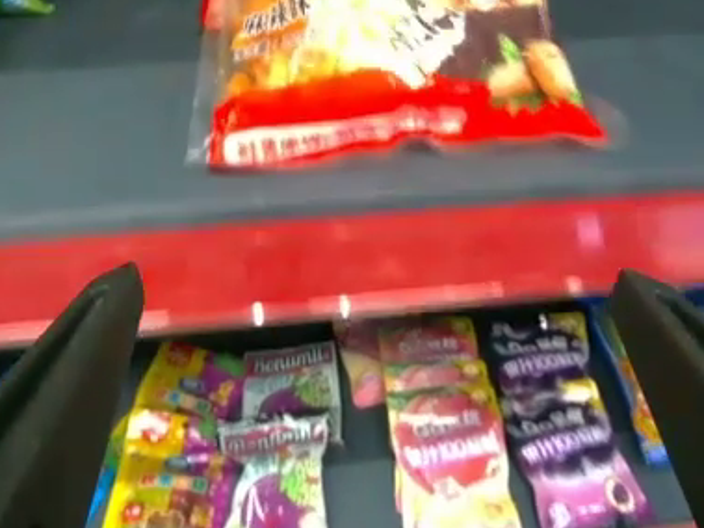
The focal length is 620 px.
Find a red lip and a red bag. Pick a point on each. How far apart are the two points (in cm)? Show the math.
Red lip: at (353, 250), depth ≈ 24.8 cm
Red bag: at (391, 62), depth ≈ 25.6 cm
Difference in the image plane ≈ 8.1 cm
Depth difference = 25.6 − 24.8 = 0.8 cm
Straight-line distance = √(difference in the image plane² + depth difference²) = √(8.1² + 0.8²) = 8.1 cm
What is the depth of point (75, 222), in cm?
25.0
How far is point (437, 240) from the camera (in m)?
0.249
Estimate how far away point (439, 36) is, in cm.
25.5
